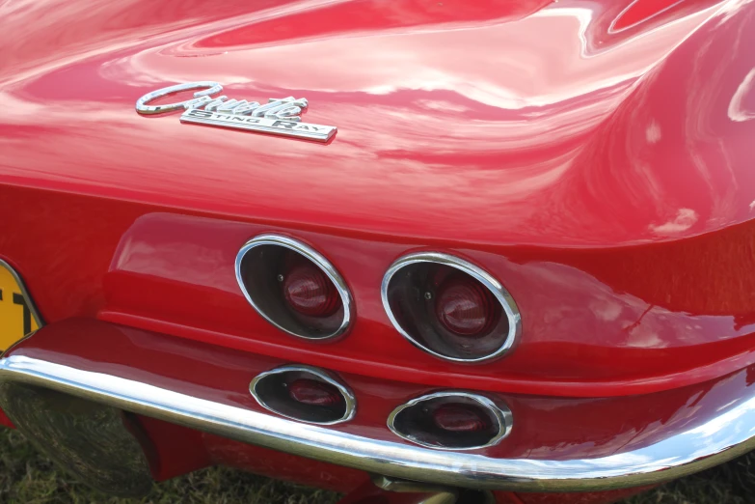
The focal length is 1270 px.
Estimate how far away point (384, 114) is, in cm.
129.7
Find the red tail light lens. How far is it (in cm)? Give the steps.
Pixel: (465, 307)
Endpoints: (441, 288), (491, 326)
Span in pixels = √((491 - 441)² + (326 - 288)²) = 63 px
Real span ≈ 6.0 cm
Distance = focal length · real span / span in pixels = 1270 · 6.0 / 63 = 121.0 cm
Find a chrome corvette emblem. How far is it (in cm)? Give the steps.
Pixel: (238, 112)
Endpoints: (136, 100), (337, 129)
Span in pixels = √((337 - 136)² + (129 - 100)²) = 203 px
Real span ≈ 21.2 cm
Distance = focal length · real span / span in pixels = 1270 · 21.2 / 203 = 132.6 cm
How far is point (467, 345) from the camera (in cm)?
122.2
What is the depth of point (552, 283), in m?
1.173
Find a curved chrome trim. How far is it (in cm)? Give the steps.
Pixel: (473, 273)
Endpoints: (388, 269), (521, 326)
Span in pixels = √((521 - 388)² + (326 - 269)²) = 145 px
Real span ≈ 13.4 cm
Distance = focal length · real span / span in pixels = 1270 · 13.4 / 145 = 117.4 cm
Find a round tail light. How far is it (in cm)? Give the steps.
Pixel: (450, 307)
Endpoints: (385, 276), (516, 338)
Span in pixels = √((516 - 385)² + (338 - 276)²) = 145 px
Real span ≈ 13.9 cm
Distance = focal length · real span / span in pixels = 1270 · 13.9 / 145 = 121.7 cm
